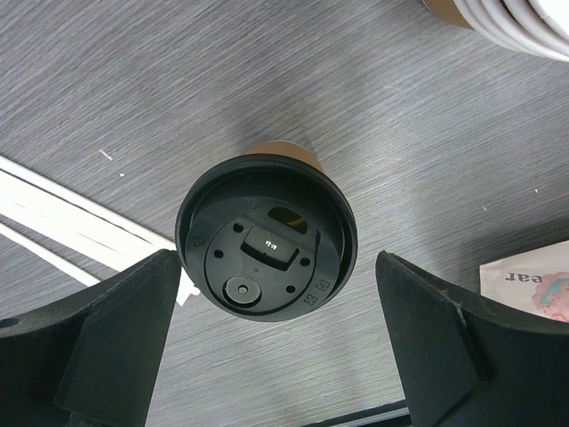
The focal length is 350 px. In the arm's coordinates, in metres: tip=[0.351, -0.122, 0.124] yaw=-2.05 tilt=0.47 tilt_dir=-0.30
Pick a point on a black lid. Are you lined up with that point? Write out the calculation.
Black lid: at (267, 236)
Going straight down, the gripper lands at: (279, 250)
Error right in the image ~ -0.006 m
Error up in the image ~ 0.007 m
Image right, in the arm's axes = (cos(yaw), sin(yaw)) = (cos(-2.05), sin(-2.05)) = (-0.461, -0.887)
Image up, in the arm's axes = (-sin(yaw), cos(yaw)) = (0.887, -0.461)
Move = error right * image right + error up * image up = -0.006 * (-0.461, -0.887) + 0.007 * (0.887, -0.461) = (0.009, 0.002) m
Goal = tip + move = (0.351, -0.122) + (0.009, 0.002) = (0.360, -0.120) m
Length of the move = sqrt(0.009**2 + 0.002**2) = 0.009 m
Lined up (within 0.02 m)? 0.009 < 0.02, so yes
